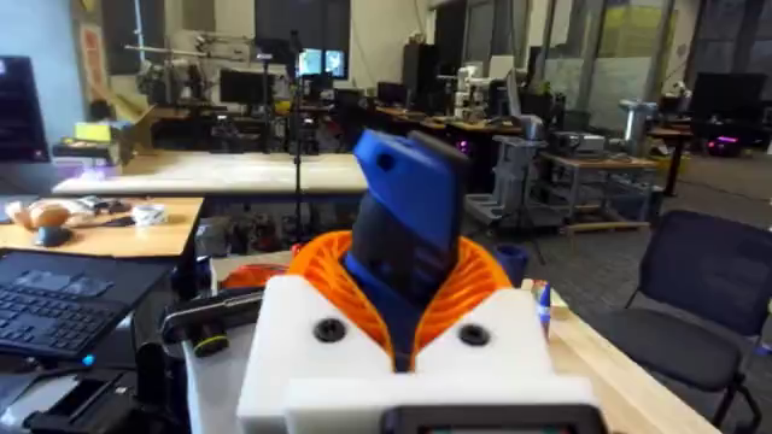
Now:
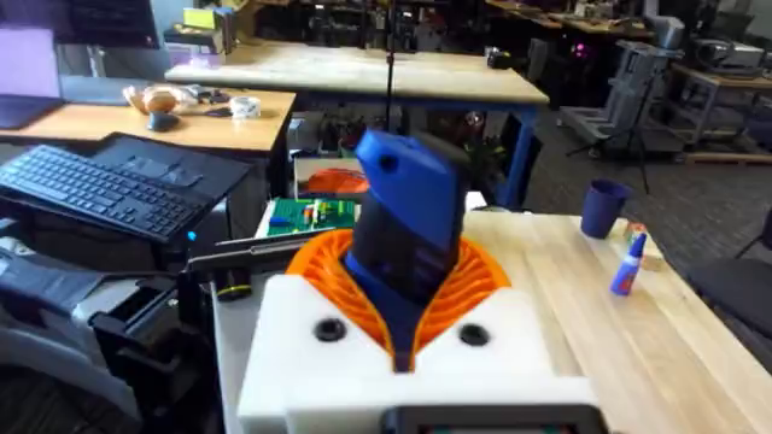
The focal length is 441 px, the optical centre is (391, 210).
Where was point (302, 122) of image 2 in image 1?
[207, 228]
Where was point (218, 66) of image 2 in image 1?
[116, 177]
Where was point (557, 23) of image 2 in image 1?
[441, 124]
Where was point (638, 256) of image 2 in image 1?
[548, 306]
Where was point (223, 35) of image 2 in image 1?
[120, 147]
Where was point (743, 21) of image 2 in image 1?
[585, 116]
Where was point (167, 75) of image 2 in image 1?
[57, 189]
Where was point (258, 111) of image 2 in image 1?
[165, 217]
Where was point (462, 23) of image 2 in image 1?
[358, 128]
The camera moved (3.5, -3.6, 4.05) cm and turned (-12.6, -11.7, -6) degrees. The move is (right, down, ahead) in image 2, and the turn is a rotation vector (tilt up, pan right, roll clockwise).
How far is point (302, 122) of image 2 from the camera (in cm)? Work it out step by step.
Match in image 1: (207, 228)
Lens distortion: small
With the camera's turn undone = (207, 228) rotated by (12.6, 11.7, 6) degrees = (308, 118)
Parallax in x = 308 - 302 = 6 px, too small to triangulate
Depth by eye ~ 292.7 cm
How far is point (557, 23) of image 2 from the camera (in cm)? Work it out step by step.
Match in image 1: (441, 124)
Lens distortion: small
With the camera's turn undone = (441, 124) rotated by (12.6, 11.7, 6) degrees = (559, 21)
Parallax in x = 559 - 557 = 2 px, too small to triangulate
Depth by eye ~ 434.5 cm
